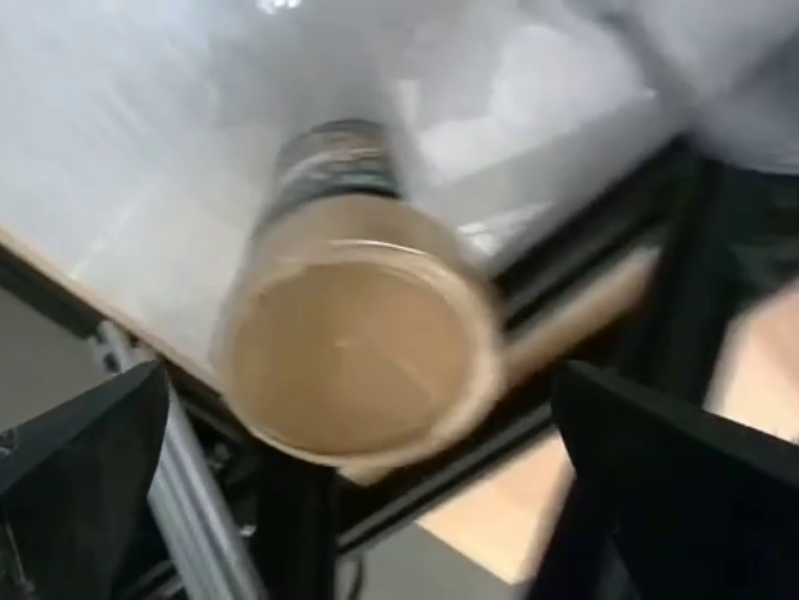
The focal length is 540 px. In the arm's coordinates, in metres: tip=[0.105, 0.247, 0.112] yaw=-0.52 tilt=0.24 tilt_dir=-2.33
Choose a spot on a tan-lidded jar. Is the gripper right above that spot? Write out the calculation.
Tan-lidded jar: pixel (358, 340)
Where the gripper would land: (371, 351)
Gap right in the image ≈ -0.004 m
Gap up in the image ≈ 0.002 m
Image right, in the arm's axes = (cos(yaw), sin(yaw)) = (cos(-0.52), sin(-0.52)) = (0.868, -0.497)
Image up, in the arm's axes = (-sin(yaw), cos(yaw)) = (0.497, 0.868)
Move = gap right × image right + gap up × image up = -0.004 × (0.868, -0.497) + 0.002 × (0.497, 0.868) = (-0.002, 0.004) m
New position = tip + move = (0.105, 0.247) + (-0.002, 0.004) = (0.103, 0.251) m
Distance to move = √((-0.002)² + 0.004²) = 0.004 m
Lined up (within 0.02 m)? 0.004 < 0.02, so yes
